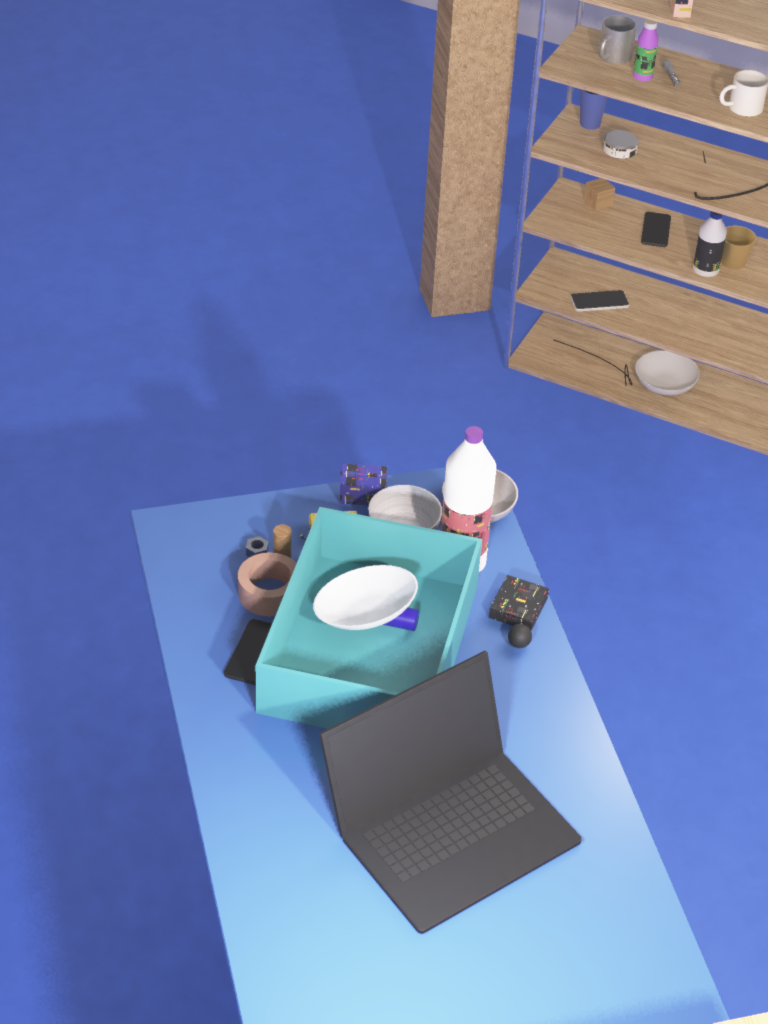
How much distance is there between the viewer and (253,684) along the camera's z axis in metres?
3.289

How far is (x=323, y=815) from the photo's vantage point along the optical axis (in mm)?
3093

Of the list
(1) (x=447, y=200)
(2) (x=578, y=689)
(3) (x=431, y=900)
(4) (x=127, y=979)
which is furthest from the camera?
(1) (x=447, y=200)

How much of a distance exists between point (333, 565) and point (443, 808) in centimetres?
59.1

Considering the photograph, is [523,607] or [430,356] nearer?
[523,607]

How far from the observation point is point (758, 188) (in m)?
4.634

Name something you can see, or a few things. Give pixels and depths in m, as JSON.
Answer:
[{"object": "nut", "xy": [256, 544], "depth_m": 3.531}, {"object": "cylinder", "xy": [282, 540], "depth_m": 3.464}]

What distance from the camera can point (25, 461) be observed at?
4.841 meters

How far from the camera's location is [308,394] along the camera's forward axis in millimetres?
5076

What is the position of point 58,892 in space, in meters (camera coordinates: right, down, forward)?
(-0.663, 0.775, 3.895)

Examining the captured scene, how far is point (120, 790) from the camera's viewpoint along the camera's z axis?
4.091 meters

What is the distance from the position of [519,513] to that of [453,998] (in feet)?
6.762

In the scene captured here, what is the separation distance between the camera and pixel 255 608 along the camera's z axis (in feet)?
11.171

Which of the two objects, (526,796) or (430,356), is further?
(430,356)

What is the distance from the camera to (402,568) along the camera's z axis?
340.6 centimetres

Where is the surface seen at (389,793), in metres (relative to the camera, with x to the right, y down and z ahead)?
(0.009, 0.452, 3.075)

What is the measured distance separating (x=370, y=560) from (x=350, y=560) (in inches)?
1.53

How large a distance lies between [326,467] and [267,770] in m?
1.795
